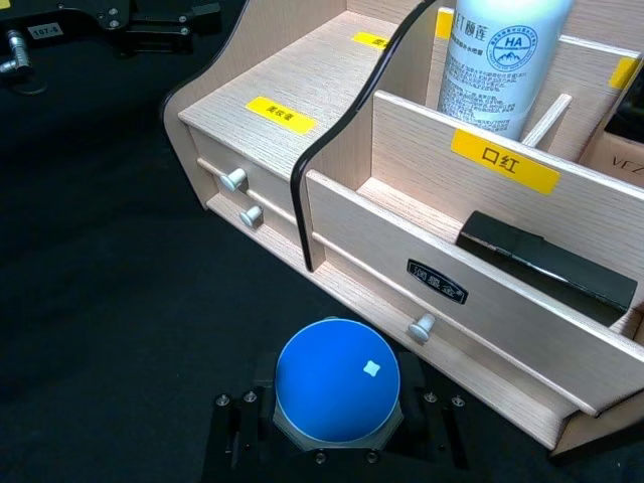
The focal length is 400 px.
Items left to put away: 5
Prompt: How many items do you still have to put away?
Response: 5 items

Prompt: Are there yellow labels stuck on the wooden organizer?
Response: Yes, there are several.

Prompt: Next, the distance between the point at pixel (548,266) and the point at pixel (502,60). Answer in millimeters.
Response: It's about 93 mm.

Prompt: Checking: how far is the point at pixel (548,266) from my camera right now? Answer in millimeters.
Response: 182 mm or so.

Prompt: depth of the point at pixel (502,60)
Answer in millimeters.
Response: The depth is 160 mm.

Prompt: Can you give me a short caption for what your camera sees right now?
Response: A pale wooden desktop organizer with yellow labels holds a white bottle and a black box on a dark surface.

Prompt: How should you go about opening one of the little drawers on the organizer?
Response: Grip its small round knob and pull it gently straight out, keeping the organizer steady.

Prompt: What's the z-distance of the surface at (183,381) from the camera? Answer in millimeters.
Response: Close to 231 mm.

